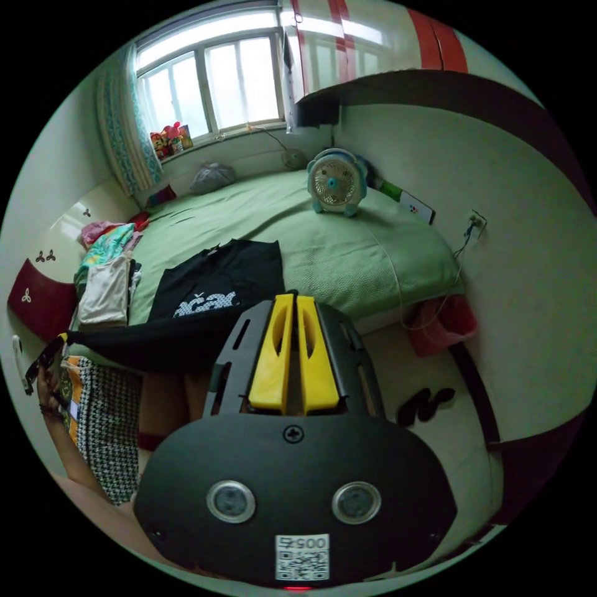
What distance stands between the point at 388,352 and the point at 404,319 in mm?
215

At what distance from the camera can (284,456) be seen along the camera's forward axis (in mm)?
40

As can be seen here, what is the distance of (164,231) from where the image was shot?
3.109 ft

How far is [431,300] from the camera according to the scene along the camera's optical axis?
27.14 inches

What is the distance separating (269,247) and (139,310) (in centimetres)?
62.2

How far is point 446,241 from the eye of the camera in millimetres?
701

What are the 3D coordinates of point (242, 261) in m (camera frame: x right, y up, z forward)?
(-0.204, 0.156, 0.626)

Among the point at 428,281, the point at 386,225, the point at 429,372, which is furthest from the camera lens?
the point at 429,372

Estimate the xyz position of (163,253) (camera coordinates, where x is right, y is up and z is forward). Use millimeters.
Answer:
(-714, 266, 757)

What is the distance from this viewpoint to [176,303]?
54.7 cm

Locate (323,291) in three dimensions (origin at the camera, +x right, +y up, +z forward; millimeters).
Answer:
(83, 35, 532)

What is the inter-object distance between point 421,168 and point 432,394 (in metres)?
1.27

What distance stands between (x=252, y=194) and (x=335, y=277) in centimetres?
96.5

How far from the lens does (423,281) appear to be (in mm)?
539

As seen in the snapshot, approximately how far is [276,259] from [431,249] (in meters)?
0.65

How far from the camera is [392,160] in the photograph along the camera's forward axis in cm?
84.2

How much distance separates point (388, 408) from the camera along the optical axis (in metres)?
0.72

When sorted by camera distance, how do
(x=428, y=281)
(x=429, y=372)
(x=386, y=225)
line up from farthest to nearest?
(x=429, y=372)
(x=386, y=225)
(x=428, y=281)

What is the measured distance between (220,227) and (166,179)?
1.38 m

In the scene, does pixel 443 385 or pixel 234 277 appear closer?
pixel 234 277

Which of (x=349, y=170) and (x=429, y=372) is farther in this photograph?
(x=429, y=372)

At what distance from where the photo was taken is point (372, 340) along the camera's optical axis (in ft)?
3.09

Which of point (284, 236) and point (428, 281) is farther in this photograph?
point (284, 236)
